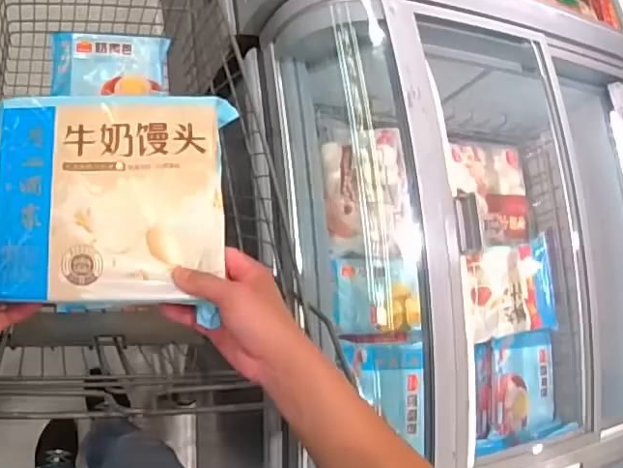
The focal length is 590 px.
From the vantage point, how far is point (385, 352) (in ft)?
3.382

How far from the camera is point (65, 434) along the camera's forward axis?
1316 millimetres

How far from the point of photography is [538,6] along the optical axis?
101.3 centimetres

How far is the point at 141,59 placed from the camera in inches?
41.78

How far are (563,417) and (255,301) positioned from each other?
106.0 centimetres

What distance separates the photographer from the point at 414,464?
457 mm

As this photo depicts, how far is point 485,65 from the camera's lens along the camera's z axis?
105.5 cm

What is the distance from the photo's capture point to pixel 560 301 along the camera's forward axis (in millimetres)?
1315

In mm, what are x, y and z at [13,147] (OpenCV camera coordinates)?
(-277, -85, 505)

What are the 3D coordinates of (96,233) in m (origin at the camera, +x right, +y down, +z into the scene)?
(-0.192, -0.001, 0.506)

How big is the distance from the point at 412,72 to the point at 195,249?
47.2 cm

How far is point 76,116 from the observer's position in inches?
21.03

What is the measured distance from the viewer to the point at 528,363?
4.162ft

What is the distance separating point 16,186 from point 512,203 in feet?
3.843

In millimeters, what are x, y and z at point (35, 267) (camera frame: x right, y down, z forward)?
(-239, 29, 476)
